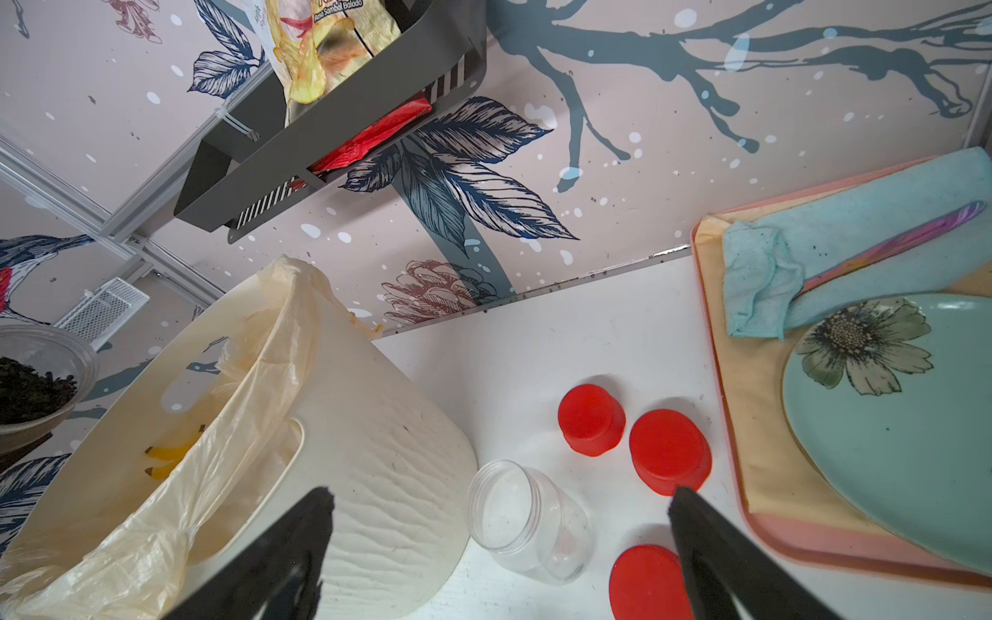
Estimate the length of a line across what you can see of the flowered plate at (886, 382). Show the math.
Physical size ≈ 18.3 cm
Edge pixels: (887, 298), (887, 528)
Size in the image = 528 - 298 = 230 px
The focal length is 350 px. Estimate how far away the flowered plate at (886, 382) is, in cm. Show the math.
Distance = focal length * physical size / size in the image = 350 * 18.3 / 230 = 27.8 cm
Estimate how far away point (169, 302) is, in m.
0.724
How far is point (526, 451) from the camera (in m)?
0.424
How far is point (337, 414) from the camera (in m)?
0.261
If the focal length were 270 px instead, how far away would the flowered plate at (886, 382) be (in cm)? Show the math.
Distance = focal length * physical size / size in the image = 270 * 18.3 / 230 = 21.5 cm
